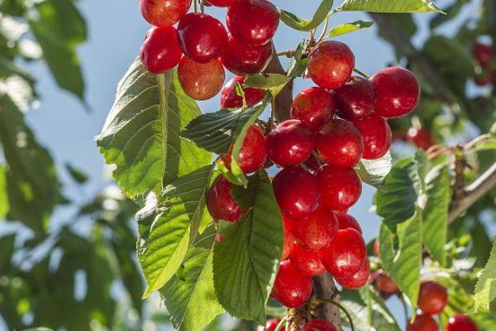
The distance between the lens and the green leaf at (x=250, y=256) is 49.8 centimetres.
Measured in 3D, the distance from the green leaf at (x=250, y=256) to pixel (x=121, y=106) is 9.9 centimetres.
The bright red cherry at (x=296, y=192) has a depth from the camera of 50.5 centimetres.
The vector from pixel (x=237, y=194) to the bright red cherry at (x=296, y=192) has a length of 2.6 centimetres.
A straight line from pixel (x=335, y=264) to pixel (x=150, y=136) would be 10.7 centimetres long.
The distance from the camera to pixel (x=150, y=136) is 53.2 centimetres.
